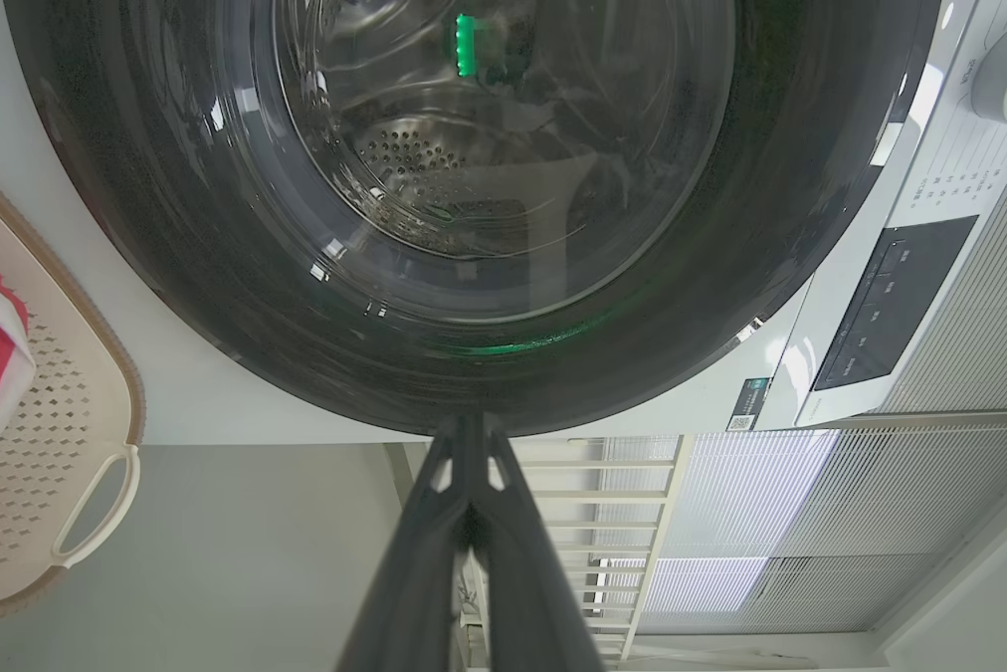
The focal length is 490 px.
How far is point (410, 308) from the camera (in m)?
0.376
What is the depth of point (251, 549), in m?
0.838
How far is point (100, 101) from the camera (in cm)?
27.1
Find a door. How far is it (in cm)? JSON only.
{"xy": [160, 199], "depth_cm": 30.4}
